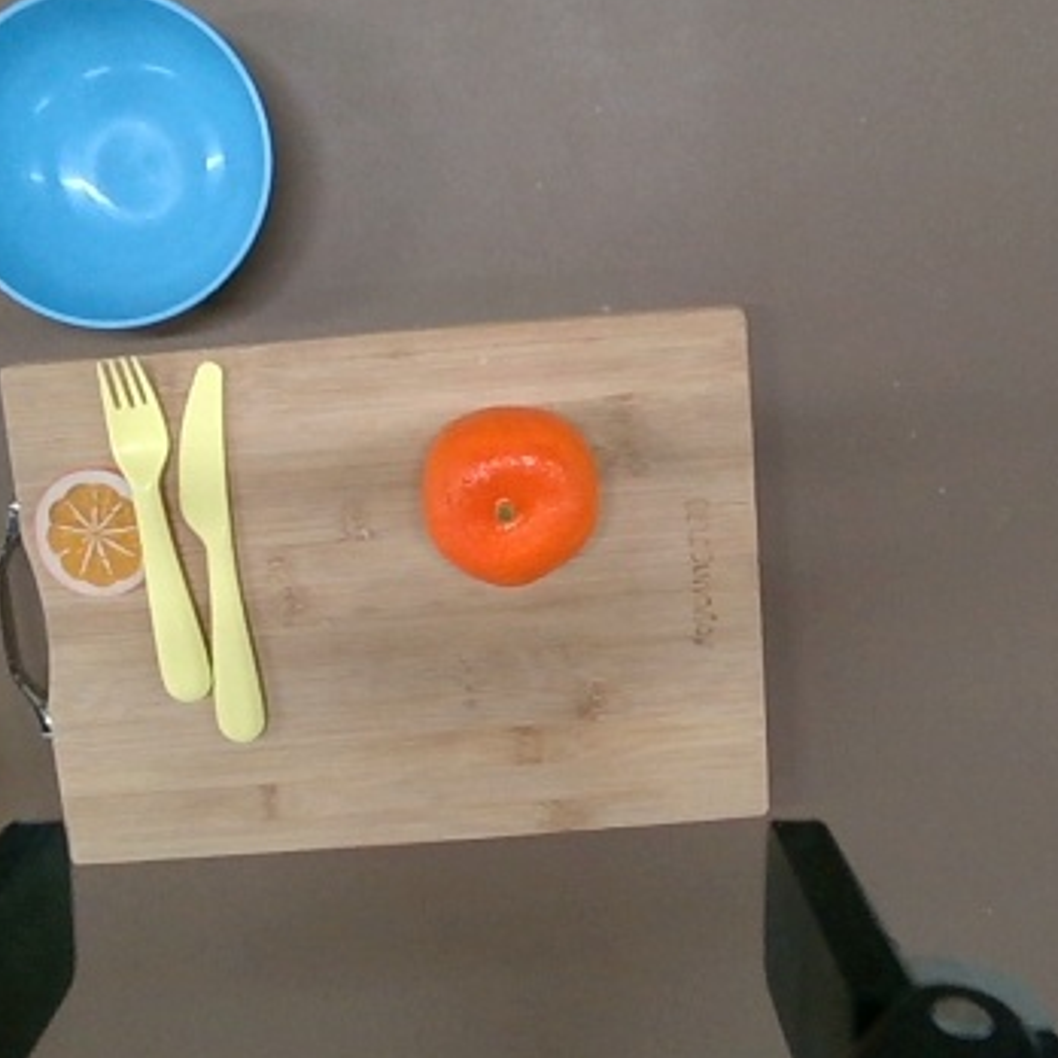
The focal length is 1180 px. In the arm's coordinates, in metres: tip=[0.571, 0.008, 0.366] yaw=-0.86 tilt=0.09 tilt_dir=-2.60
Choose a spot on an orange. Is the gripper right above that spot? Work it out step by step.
Orange: pixel (509, 487)
Where the gripper would land: (484, 410)
Offset right in the picture: about 0.010 m
Offset up in the picture: about -0.026 m
Picture right, in the arm's axes = (cos(yaw), sin(yaw)) = (cos(-0.86), sin(-0.86)) = (0.652, -0.758)
Picture up, in the arm's axes = (-sin(yaw), cos(yaw)) = (0.758, 0.652)
Move = offset right * picture right + offset up * picture up = 0.010 * (0.652, -0.758) + (-0.026) * (0.758, 0.652) = (-0.013, -0.025) m
New position = tip + move = (0.571, 0.008) + (-0.013, -0.025) = (0.558, -0.017) m
Distance to move = sqrt((-0.013)^2 + (-0.025)^2) = 0.028 m
Lined up (within 0.02 m)? 0.028 >= 0.02, so no
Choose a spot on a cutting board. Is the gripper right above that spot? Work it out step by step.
Cutting board: pixel (448, 706)
Where the gripper would land: (484, 410)
Offset right in the picture: about -0.019 m
Offset up in the picture: about -0.142 m
Picture right, in the arm's axes = (cos(yaw), sin(yaw)) = (cos(-0.86), sin(-0.86)) = (0.652, -0.758)
Picture up, in the arm's axes = (-sin(yaw), cos(yaw)) = (0.758, 0.652)
Move = offset right * picture right + offset up * picture up = -0.019 * (0.652, -0.758) + (-0.142) * (0.758, 0.652) = (-0.120, -0.078) m
New position = tip + move = (0.571, 0.008) + (-0.120, -0.078) = (0.451, -0.070) m
Distance to move = sqrt((-0.120)^2 + (-0.078)^2) = 0.143 m
Lined up (within 0.02 m)? 0.143 >= 0.02, so no
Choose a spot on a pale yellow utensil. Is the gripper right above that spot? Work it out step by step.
Pale yellow utensil: pixel (138, 433)
Where the gripper would land: (484, 410)
Offset right in the picture: about -0.152 m
Offset up in the picture: about -0.011 m
Picture right, in the arm's axes = (cos(yaw), sin(yaw)) = (cos(-0.86), sin(-0.86)) = (0.652, -0.758)
Picture up, in the arm's axes = (-sin(yaw), cos(yaw)) = (0.758, 0.652)
Move = offset right * picture right + offset up * picture up = -0.152 * (0.652, -0.758) + (-0.011) * (0.758, 0.652) = (-0.107, 0.108) m
New position = tip + move = (0.571, 0.008) + (-0.107, 0.108) = (0.464, 0.116) m
Distance to move = sqrt((-0.107)^2 + 0.108^2) = 0.152 m
Lined up (within 0.02 m)? 0.152 >= 0.02, so no
